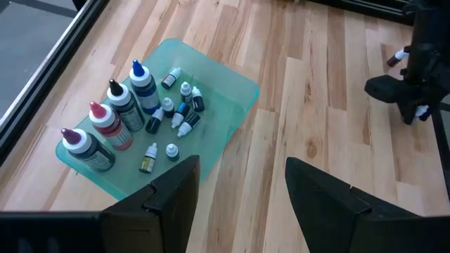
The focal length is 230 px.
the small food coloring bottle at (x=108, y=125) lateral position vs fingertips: left: 163 mm
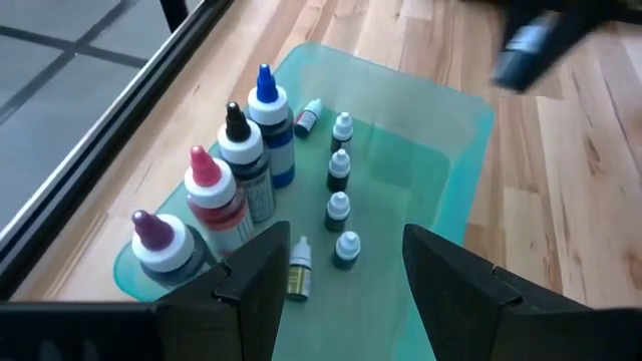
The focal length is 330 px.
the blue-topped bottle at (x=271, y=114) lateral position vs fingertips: left: 46 mm
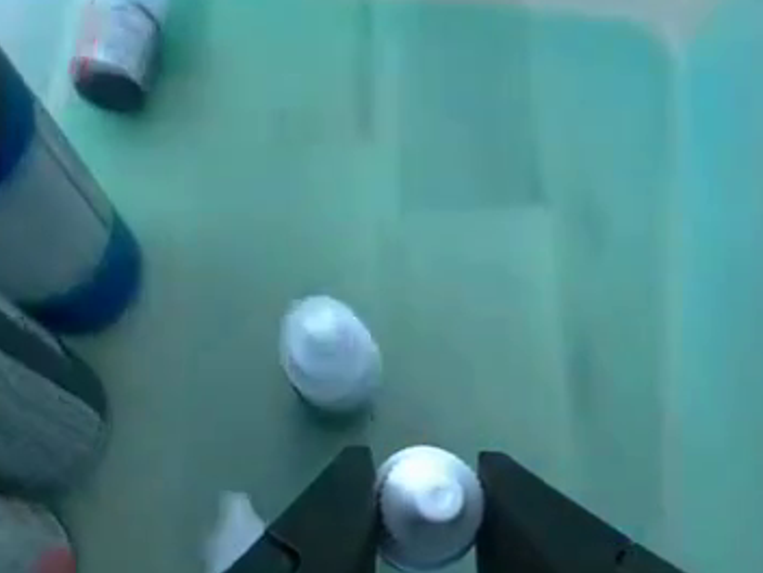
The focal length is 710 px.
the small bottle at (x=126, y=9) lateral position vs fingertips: left: 78 mm
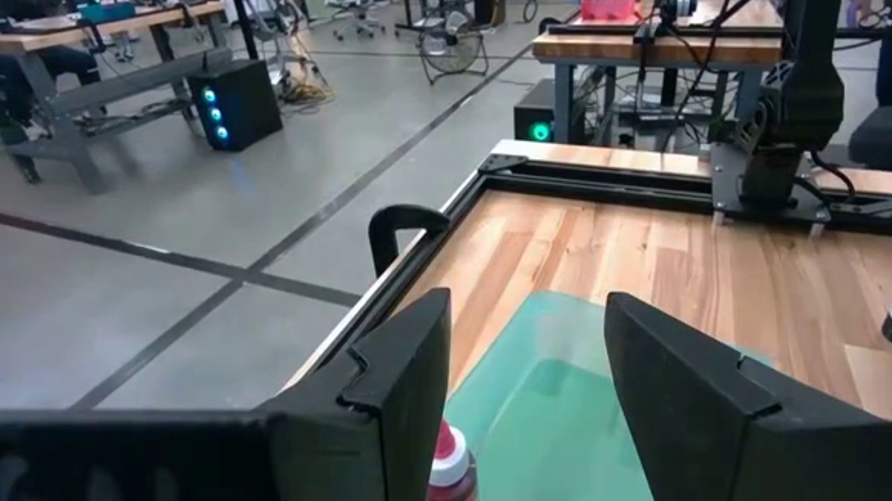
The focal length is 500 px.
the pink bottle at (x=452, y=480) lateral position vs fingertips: left: 31 mm
